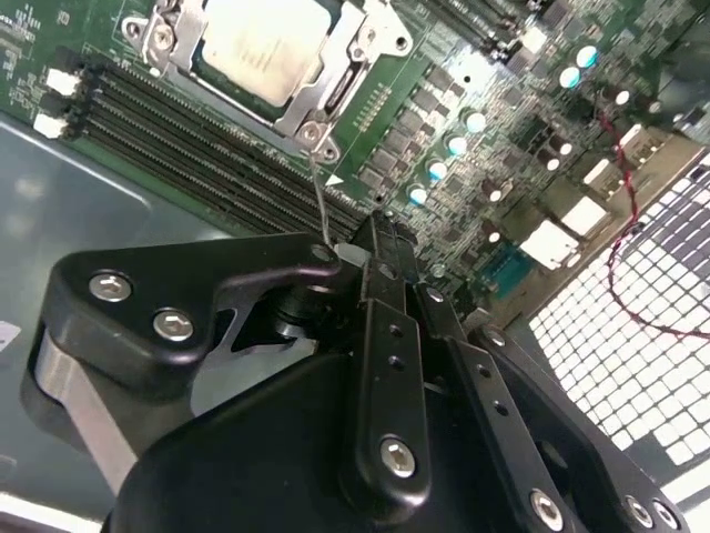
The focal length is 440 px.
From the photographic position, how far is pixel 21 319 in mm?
236

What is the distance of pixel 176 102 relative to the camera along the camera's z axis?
19.0 cm

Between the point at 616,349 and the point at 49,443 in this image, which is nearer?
the point at 616,349

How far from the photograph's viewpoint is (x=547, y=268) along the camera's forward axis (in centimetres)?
20.8

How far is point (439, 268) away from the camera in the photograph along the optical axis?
0.764 ft

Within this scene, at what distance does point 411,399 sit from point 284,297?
0.043 metres

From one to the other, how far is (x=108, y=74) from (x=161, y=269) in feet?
0.481

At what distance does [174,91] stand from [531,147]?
0.524ft

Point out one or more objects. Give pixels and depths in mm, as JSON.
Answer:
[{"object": "cpu cover", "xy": [333, 92], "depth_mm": 185}, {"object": "thin locking lever", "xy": [322, 205], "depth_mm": 212}]

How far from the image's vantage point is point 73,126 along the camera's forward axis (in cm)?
18.7

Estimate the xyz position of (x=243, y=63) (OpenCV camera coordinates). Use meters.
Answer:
(-0.044, -0.081, 0.177)

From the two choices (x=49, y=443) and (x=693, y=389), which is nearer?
(x=693, y=389)

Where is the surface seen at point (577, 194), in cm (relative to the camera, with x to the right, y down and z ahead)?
(9.8, -3.0, 19.0)

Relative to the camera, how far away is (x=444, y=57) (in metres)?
0.183

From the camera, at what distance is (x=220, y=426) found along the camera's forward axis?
6.2cm

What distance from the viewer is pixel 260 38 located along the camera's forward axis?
17.2 centimetres

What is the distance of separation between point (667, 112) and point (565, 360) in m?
0.113

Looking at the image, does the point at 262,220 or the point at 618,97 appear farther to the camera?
the point at 262,220
